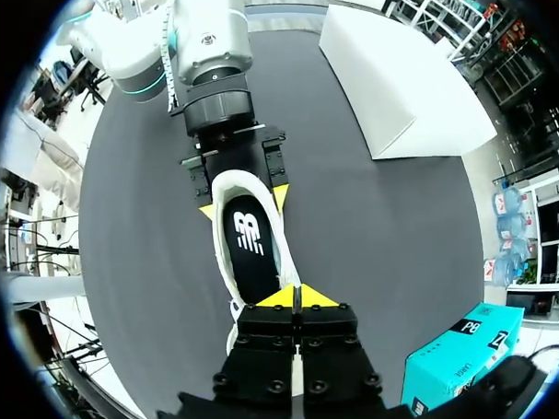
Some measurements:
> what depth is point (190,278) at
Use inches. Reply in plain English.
It's 10.4 inches away.
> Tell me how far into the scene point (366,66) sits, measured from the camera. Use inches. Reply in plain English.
Roughly 9.1 inches from the viewpoint.
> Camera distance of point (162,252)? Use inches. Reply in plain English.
The depth is 10.6 inches.
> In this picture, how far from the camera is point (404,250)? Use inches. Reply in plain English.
The depth is 10.9 inches.
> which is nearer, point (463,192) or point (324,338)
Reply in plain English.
The nearer one is point (324,338).
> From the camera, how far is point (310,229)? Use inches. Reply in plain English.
It's 11.1 inches away.
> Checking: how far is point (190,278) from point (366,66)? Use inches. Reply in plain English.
Just about 17.4 inches.
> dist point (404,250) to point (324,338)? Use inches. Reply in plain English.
11.2 inches
